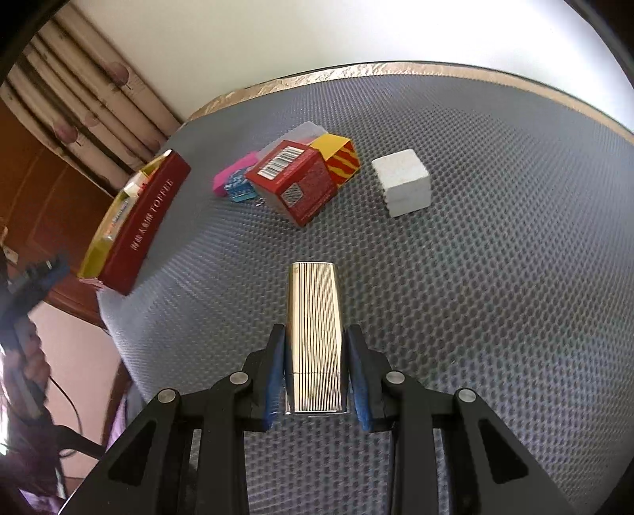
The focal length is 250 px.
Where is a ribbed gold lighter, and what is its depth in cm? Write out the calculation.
Location: (316, 337)
Edges: (286, 337), (342, 337)
Size in pixels = 342 - 286 = 56 px
Physical size ≈ 2.6 cm
Distance from the camera = focal length × physical size / size in pixels = 250 × 2.6 / 56 = 11.6 cm
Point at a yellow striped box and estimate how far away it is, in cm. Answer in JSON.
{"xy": [340, 158], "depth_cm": 18.3}
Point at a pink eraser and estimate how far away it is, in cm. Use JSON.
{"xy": [222, 182], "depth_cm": 24.6}
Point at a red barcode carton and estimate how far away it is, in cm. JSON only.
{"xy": [293, 182], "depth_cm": 16.3}
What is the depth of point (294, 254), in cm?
18.7
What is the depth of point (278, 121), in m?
0.31
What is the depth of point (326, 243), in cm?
18.3
